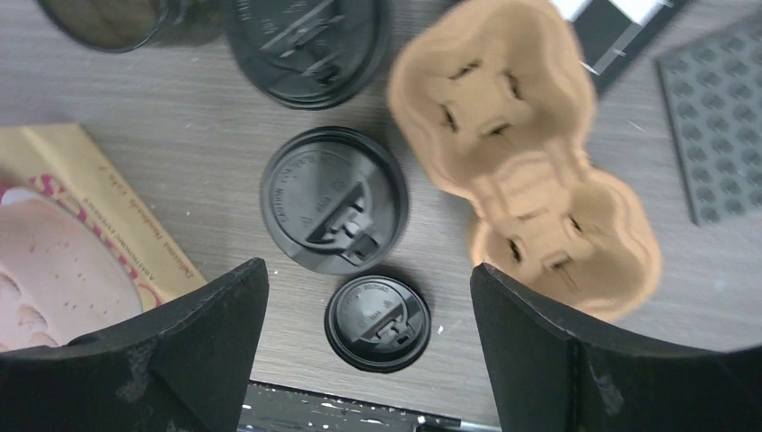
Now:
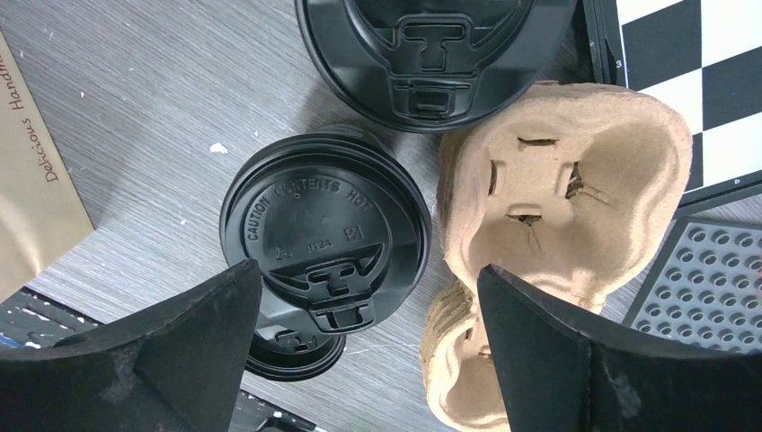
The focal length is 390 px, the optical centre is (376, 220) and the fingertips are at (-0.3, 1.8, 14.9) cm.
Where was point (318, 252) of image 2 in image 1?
[326, 209]
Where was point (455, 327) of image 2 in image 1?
[477, 230]
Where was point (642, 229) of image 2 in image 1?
[567, 80]
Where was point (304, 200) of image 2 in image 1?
[298, 177]
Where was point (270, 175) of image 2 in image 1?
[273, 171]
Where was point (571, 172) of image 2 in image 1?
[507, 78]
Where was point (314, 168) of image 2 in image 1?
[293, 154]
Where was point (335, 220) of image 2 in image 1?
[323, 181]
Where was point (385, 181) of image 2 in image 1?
[337, 139]
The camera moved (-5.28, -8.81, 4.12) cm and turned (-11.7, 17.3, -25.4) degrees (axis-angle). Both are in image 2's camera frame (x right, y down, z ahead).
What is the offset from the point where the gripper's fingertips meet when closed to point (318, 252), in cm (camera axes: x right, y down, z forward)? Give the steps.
Match in image 1: (326, 209)
Lens distortion: small
With the camera's turn undone = (326, 209) rotated by (11.7, -17.3, 25.4) degrees = (227, 74)
Disparity in y = 74 − 252 = -178 px
Pixels from centre = 74 − 220 = -146 px
Depth = (focal length × move down − pixels from centre × move ahead) / disparity = (390 × (-8.81) − (-146) × 4.12) / (-178) = (-3435.9 − (-601.52)) / (-178) = -2834.38 / (-178) = 15.9 cm
Right of the camera = (x − centre x) × depth / focal length = (318 − 376) × 15.9 / 390 = -2.4 cm
Down from the camera = (y − centre y) × depth / focal length = (252 − 220) × 15.9 / 390 = 1.3 cm
From the fingertips = (right, down, depth) − fingertips = (-2.4, 1.3, 15.9) − (-0.3, 1.8, 14.9) = (-2.1, -0.5, 1.0) cm
Is that point where the fingertips would close? maybe
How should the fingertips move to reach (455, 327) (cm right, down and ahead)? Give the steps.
Match in image 1: (477, 230)
Lens distortion: small
With the camera's turn undone = (477, 230) rotated by (11.7, -17.3, 25.4) degrees = (364, 169)
Disparity in y = 169 − 327 = -158 px
Pixels from centre = 169 − 220 = -51 px
Depth = (focal length × move down − pixels from centre × move ahead) / disparity = (390 × (-8.81) − (-51) × 4.12) / (-158) = (-3435.9 − (-210.12)) / (-158) = -3225.78 / (-158) = 20.4 cm
Right of the camera = (x − centre x) × depth / focal length = (455 − 376) × 20.4 / 390 = 4.1 cm
Down from the camera = (y − centre y) × depth / focal length = (327 − 220) × 20.4 / 390 = 5.6 cm
From the fingertips = (right, down, depth) − fingertips = (4.1, 5.6, 20.4) − (-0.3, 1.8, 14.9) = (4.4, 3.8, 5.5) cm
Is that point where the fingertips would close? no
